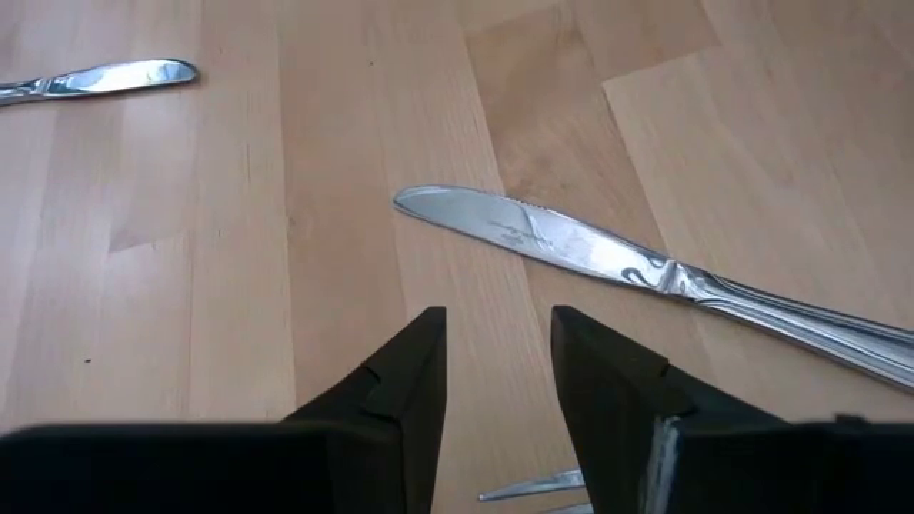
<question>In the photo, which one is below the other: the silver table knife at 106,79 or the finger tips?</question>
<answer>The finger tips.</answer>
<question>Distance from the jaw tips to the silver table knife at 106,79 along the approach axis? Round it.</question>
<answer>About 18cm.</answer>
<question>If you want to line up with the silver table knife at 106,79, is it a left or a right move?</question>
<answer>Left.</answer>
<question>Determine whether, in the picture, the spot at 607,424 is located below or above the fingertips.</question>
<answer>Below.</answer>
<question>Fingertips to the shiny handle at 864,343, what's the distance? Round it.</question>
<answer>About 11cm.</answer>
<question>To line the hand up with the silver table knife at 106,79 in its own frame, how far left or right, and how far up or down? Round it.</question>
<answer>Left by 21cm, then up by 6cm.</answer>
